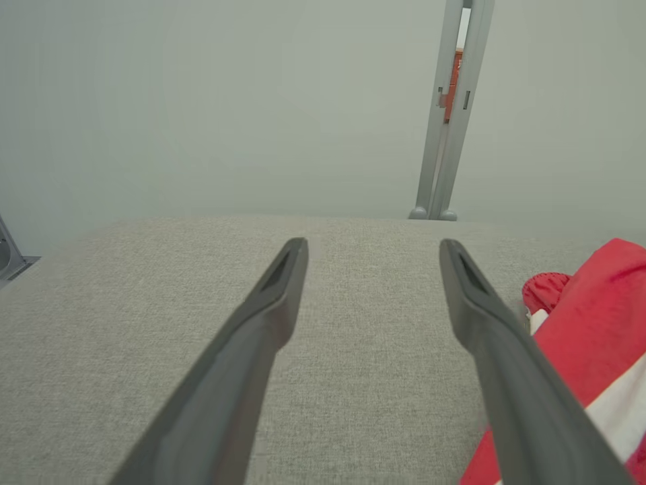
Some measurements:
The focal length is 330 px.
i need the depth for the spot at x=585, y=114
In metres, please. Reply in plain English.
The range from the camera to the spot at x=585, y=114 is 0.596 m.

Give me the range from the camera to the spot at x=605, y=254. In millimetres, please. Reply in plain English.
The spot at x=605, y=254 lies at roughly 226 mm from the camera.

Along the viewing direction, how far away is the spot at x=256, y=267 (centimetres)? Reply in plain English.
Relative to the camera, the spot at x=256, y=267 sits at a depth of 34.0 cm.

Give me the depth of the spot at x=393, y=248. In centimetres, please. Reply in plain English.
In camera coordinates, the spot at x=393, y=248 has a depth of 36.7 cm.

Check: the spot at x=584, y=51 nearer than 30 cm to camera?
no

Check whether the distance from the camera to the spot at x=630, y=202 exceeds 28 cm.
yes

